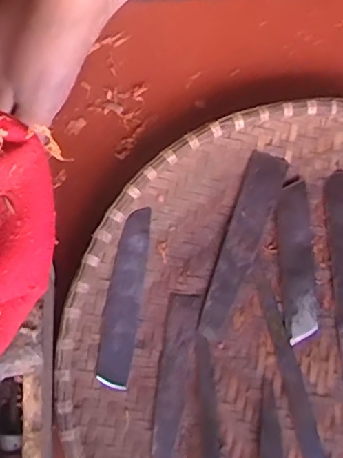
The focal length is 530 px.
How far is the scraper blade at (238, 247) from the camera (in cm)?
34.9
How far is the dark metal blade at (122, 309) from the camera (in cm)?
33.6
